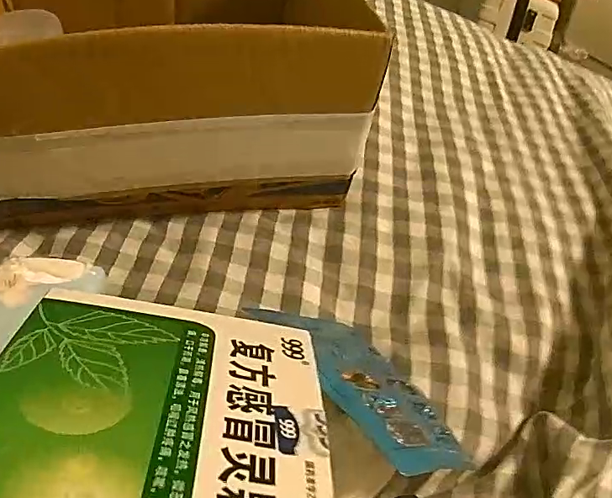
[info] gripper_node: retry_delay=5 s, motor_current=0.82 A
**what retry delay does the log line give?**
5 s

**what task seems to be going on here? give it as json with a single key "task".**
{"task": "possibly packing or sorting packages of medicine on a bed"}

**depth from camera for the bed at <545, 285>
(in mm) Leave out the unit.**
274

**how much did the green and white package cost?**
i can't tell what it cost from the photo.

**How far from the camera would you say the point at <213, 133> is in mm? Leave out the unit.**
231

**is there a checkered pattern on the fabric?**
yes, the fabric has a checkered pattern.

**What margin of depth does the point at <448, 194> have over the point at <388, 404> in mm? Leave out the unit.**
143

